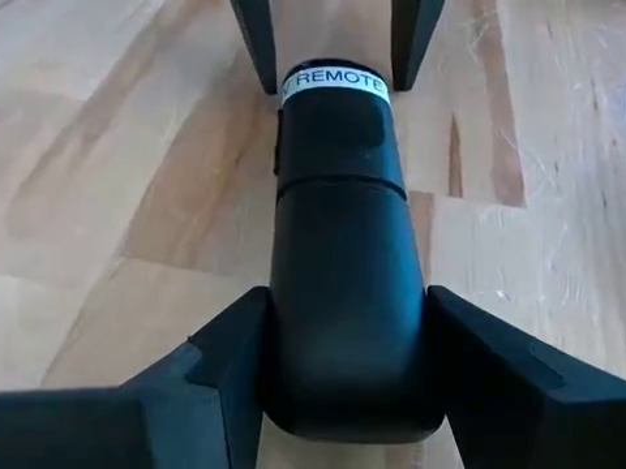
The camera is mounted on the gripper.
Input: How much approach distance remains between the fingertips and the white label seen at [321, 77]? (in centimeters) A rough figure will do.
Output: 6 cm.
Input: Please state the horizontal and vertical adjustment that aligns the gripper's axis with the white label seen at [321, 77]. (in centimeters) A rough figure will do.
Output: Left: 1 cm; up: 5 cm.
